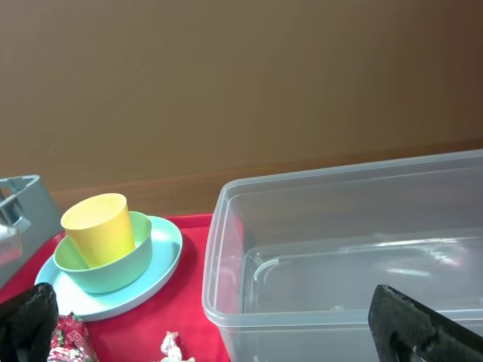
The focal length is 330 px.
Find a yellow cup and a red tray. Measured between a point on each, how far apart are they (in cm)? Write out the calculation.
Yellow cup: at (97, 224), depth ≈ 33.8 cm
Red tray: at (128, 335), depth ≈ 31.7 cm
Difference across the image ≈ 11.2 cm
Depth difference = 33.8 - 31.7 = 2.1 cm
Distance = sqrt(difference across the image^2 + depth difference^2) = sqrt(11.2^2 + 2.1^2) = 11.4 cm
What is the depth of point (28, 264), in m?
0.440
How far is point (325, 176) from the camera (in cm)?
33.0
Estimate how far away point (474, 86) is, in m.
0.516
